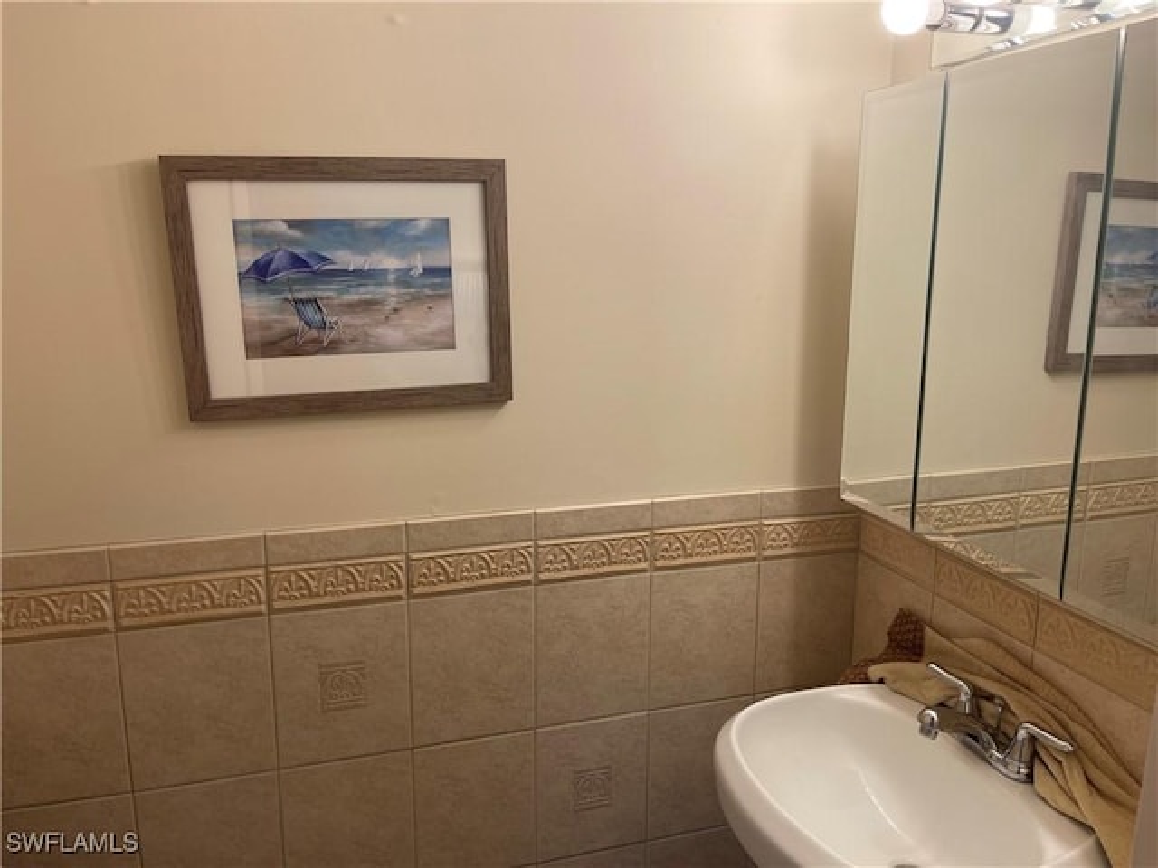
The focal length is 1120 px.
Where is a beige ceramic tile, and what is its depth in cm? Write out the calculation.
Pixel: (198, 702)
Edges: (176, 783), (221, 622)
Apparent size = sqrt((221 - 176)**2 + (783 - 622)**2) = 167 px
Physical size ~ 22.2 cm
Depth = focal length * physical size / apparent size = 1120 * 22.2 / 167 = 148.9 cm
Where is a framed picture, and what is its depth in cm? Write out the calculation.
Pixel: (337, 283)
Edges: (174, 275), (507, 290)
Apparent size = sqrt((507 - 174)**2 + (290 - 275)**2) = 333 px
Physical size ~ 42.6 cm
Depth = focal length * physical size / apparent size = 1120 * 42.6 / 333 = 143.3 cm
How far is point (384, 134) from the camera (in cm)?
142.2
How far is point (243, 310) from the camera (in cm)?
140.8
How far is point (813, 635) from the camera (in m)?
1.727
